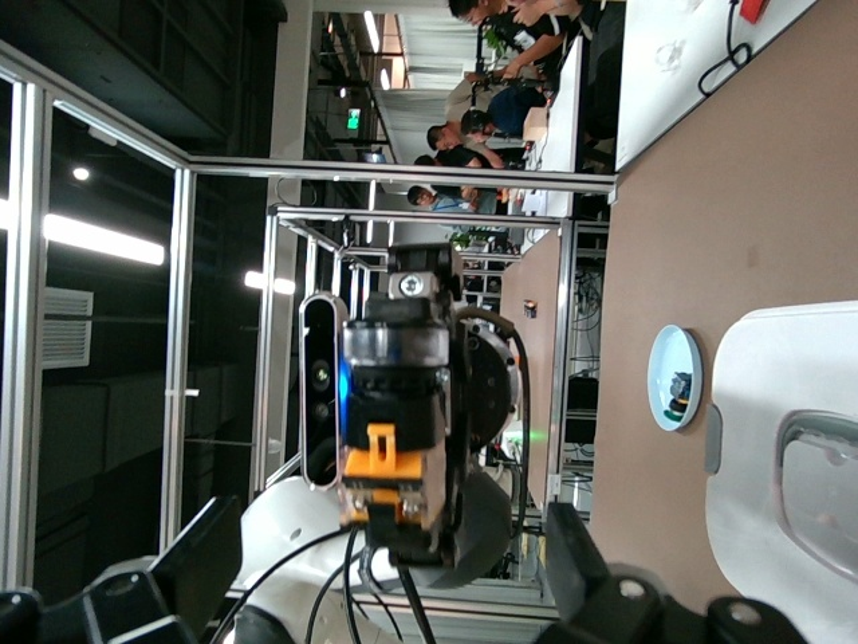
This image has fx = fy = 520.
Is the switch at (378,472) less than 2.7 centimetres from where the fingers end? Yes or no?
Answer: yes
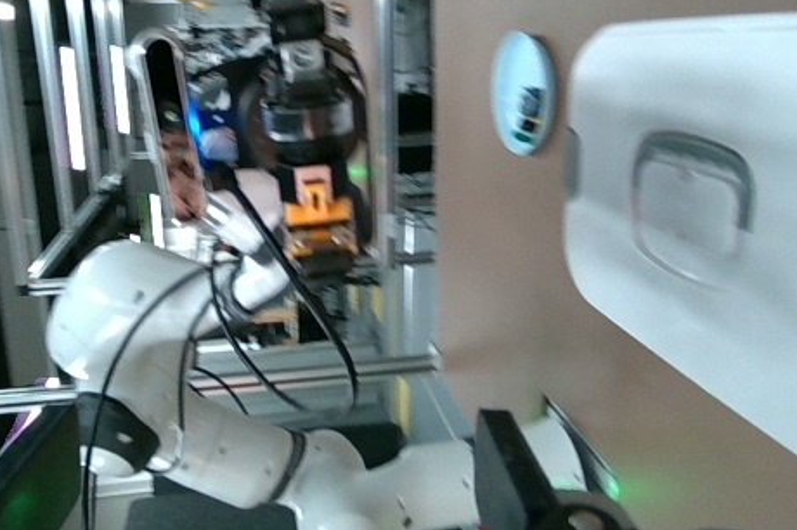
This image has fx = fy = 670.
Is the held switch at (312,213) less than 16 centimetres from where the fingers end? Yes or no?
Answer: no
